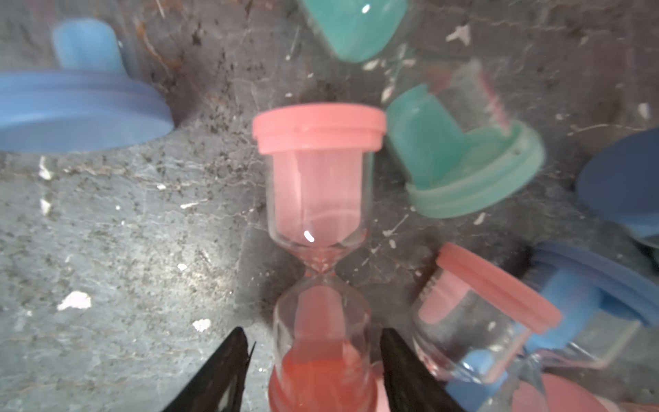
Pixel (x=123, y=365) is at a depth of 105 millimetres.
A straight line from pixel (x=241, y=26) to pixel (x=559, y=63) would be 145 millimetres long.
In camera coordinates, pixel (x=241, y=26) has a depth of 88 millimetres.
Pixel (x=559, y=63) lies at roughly 109 millimetres from the camera.
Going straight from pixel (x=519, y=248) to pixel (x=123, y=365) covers 204 millimetres.
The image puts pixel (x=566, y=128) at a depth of 116 millimetres.
